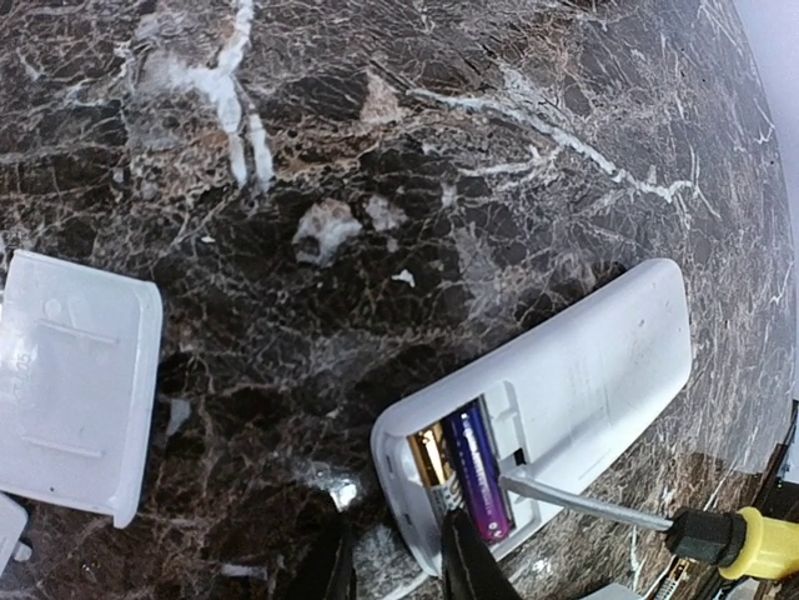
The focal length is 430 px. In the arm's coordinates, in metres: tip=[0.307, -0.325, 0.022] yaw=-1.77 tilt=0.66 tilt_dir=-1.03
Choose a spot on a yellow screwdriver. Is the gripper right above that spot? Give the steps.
Yellow screwdriver: at (705, 540)
Spot straight below the gripper: (398, 528)
Offset right in the picture ≈ 0.053 m
Offset up in the picture ≈ -0.004 m
Picture right, in the arm's axes = (cos(yaw), sin(yaw)) = (cos(-1.77), sin(-1.77)) = (-0.198, -0.980)
Picture up, in the arm's axes = (-sin(yaw), cos(yaw)) = (0.980, -0.198)
Move = offset right * picture right + offset up * picture up = 0.053 * (-0.198, -0.980) + (-0.004) * (0.980, -0.198) = (-0.014, -0.051) m
Goal = tip + move = (0.307, -0.325) + (-0.014, -0.051) = (0.293, -0.376) m
Distance to move = sqrt((-0.014)^2 + (-0.051)^2) = 0.053 m
Lined up (within 0.02 m)? 0.053 >= 0.02, so no
